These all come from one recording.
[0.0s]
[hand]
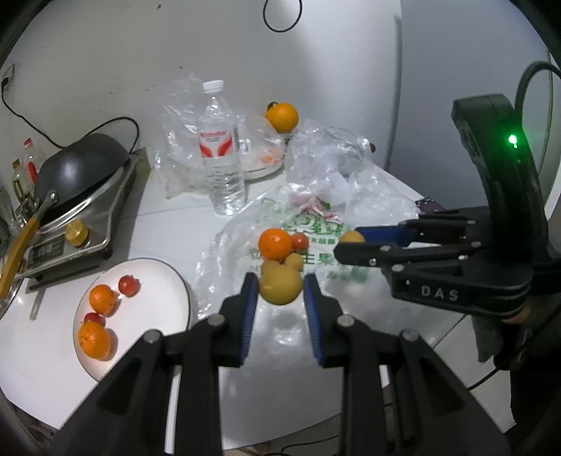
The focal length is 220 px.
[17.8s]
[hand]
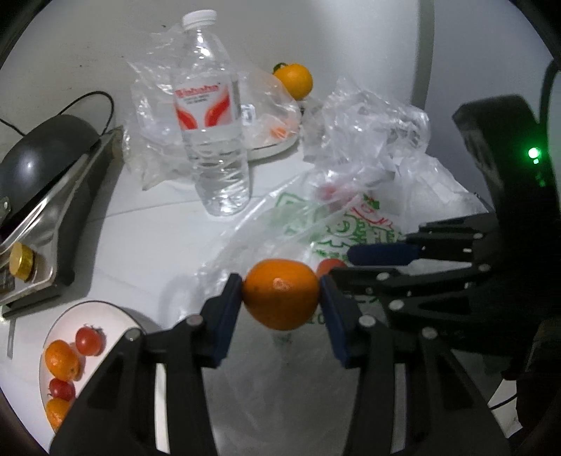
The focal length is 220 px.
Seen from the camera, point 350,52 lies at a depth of 45.4cm.
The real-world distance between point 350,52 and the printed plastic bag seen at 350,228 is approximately 57.9cm.
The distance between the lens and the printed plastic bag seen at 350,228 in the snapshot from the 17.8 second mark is 22.7cm.
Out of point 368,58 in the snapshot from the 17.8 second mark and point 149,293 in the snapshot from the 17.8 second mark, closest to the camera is point 149,293 in the snapshot from the 17.8 second mark.
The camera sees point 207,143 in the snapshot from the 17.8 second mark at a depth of 18.4cm.
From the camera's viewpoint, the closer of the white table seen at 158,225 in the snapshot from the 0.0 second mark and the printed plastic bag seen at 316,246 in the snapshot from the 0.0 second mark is the printed plastic bag.
